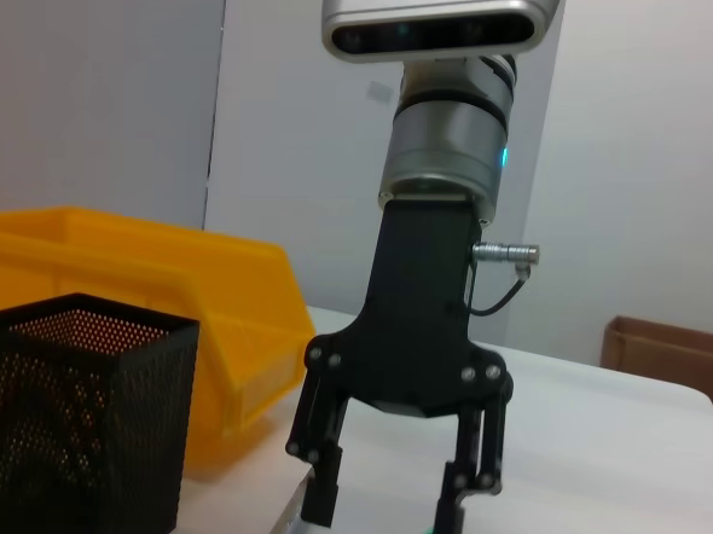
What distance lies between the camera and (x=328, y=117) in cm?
91.3

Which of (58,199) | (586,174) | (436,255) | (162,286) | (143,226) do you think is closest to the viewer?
(436,255)

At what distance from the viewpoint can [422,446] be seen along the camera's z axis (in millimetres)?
523

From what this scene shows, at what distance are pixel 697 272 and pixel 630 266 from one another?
0.804 ft

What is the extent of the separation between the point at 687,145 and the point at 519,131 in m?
2.101

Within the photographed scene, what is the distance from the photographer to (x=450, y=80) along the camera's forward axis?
0.337m

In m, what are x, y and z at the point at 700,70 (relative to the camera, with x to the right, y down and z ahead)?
(1.217, -0.696, 2.661)

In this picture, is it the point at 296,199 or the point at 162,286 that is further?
the point at 296,199

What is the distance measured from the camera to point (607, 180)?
278.6 cm

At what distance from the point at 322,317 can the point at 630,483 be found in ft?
1.354

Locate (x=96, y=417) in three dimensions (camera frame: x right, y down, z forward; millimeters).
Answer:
(-106, 61, 299)

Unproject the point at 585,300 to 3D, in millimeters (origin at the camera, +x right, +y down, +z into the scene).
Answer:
(887, 129, 2877)

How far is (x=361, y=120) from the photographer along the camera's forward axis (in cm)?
91.3

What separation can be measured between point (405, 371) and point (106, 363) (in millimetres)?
120

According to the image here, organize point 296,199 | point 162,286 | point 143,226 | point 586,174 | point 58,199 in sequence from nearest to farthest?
point 162,286, point 143,226, point 58,199, point 296,199, point 586,174

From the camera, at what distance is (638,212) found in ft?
9.204

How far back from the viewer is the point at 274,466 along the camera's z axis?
0.461m

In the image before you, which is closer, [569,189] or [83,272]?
[83,272]

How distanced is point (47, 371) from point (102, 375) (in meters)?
0.026

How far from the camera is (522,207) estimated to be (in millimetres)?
928

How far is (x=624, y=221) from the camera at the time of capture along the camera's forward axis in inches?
110.88

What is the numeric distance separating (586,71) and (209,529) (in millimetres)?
2626

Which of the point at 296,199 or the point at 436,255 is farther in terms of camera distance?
the point at 296,199
